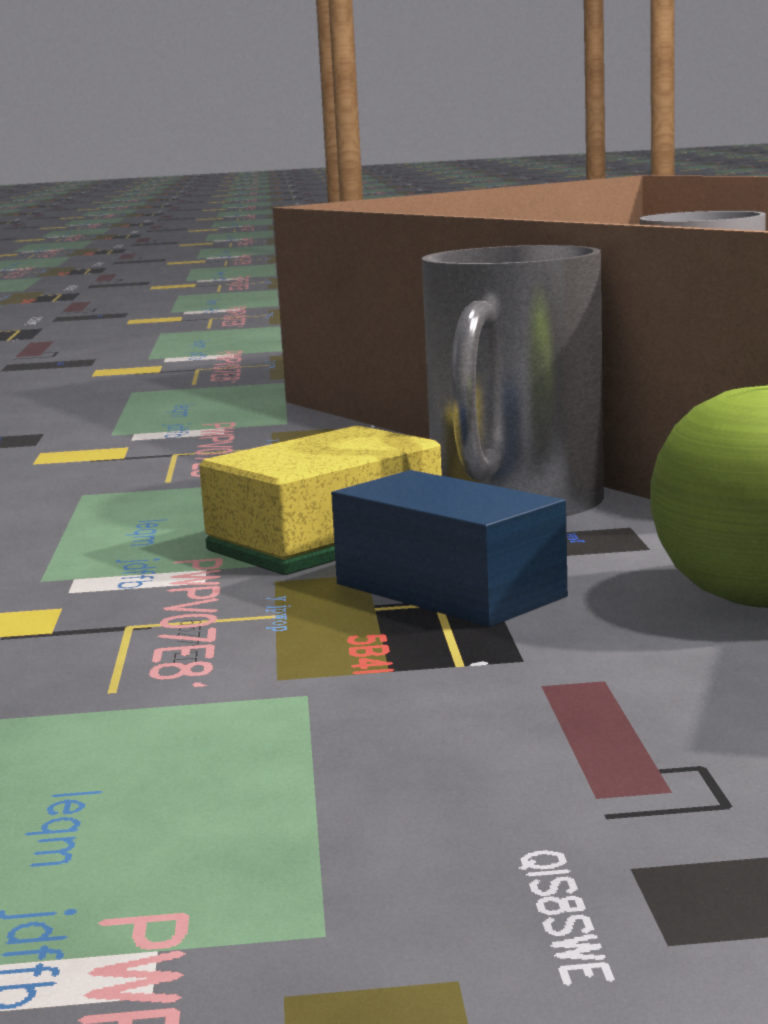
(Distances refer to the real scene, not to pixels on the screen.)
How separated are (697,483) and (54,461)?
42.0cm

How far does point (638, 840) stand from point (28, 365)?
86.5 centimetres

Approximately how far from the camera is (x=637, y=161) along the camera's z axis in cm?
423.9

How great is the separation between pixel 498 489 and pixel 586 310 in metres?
0.12

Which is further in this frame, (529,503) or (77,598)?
(77,598)

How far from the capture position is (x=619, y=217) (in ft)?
3.44

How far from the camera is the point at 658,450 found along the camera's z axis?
65.5 cm

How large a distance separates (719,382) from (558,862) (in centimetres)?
31.3

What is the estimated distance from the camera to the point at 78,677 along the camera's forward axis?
486mm

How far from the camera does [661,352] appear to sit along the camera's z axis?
64.2 centimetres

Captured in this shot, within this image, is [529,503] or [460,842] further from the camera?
[529,503]

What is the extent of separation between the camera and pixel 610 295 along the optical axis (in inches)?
26.09

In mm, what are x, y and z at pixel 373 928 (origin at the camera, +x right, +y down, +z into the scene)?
(-2, 91, 327)

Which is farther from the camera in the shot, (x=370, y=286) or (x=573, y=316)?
(x=370, y=286)

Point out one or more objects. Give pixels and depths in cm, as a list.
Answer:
- block (451, 545): 51.7 cm

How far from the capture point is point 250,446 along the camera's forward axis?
81.5 centimetres

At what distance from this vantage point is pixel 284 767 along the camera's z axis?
411mm

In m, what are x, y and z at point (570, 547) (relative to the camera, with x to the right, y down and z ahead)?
(0.075, 0.014, 0.600)
